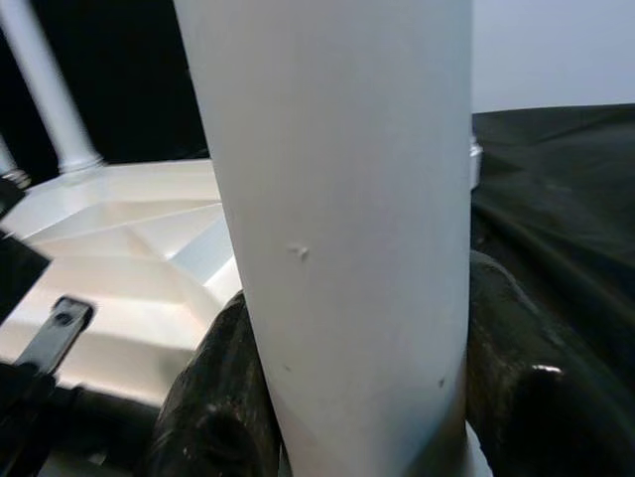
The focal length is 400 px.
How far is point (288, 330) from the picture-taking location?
0.189ft

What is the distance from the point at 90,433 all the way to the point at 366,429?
0.400ft

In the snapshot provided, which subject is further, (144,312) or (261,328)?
(144,312)

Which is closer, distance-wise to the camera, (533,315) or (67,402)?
(533,315)

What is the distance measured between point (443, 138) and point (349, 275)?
0.022 meters

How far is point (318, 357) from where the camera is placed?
57 mm

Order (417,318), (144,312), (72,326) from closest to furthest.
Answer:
(417,318) < (72,326) < (144,312)

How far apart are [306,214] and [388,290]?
0.015 m

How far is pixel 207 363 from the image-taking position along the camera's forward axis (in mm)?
61

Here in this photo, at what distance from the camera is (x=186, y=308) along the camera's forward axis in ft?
0.999

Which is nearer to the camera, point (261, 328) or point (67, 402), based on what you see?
point (261, 328)

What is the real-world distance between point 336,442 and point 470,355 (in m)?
0.025

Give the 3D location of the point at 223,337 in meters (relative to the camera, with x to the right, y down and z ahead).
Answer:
(-0.015, 0.017, 0.065)

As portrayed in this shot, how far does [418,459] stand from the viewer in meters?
0.064

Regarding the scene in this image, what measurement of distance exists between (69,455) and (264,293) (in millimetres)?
133

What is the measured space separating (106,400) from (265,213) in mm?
125

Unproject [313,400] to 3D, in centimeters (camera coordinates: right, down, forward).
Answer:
(-0.1, 2.5, 6.0)

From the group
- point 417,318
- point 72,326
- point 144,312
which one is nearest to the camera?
point 417,318

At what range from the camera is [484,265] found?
0.073 meters

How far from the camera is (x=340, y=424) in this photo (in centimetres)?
6.1

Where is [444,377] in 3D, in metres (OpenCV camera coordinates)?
(0.019, 0.022, 0.061)

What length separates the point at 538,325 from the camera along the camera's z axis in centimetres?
6.0

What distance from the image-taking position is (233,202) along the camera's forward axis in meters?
0.058
